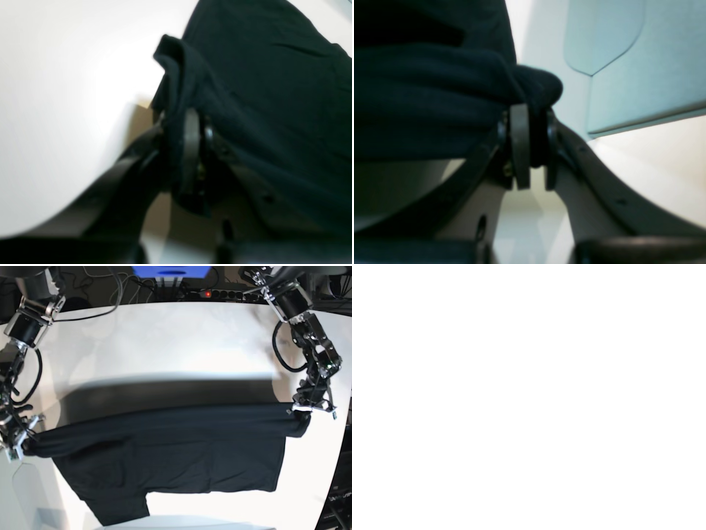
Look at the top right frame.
what depth is the worktop located at column 684, row 154 at
[cm] No need to be exact.
=> 41 cm or so.
Report the depth value at point column 600, row 83. [cm] No need to be exact.
=> Roughly 29 cm from the viewpoint.
Of the two, point column 606, row 74 and point column 487, row 166, which one is farther back?
=> Point column 606, row 74 is further.
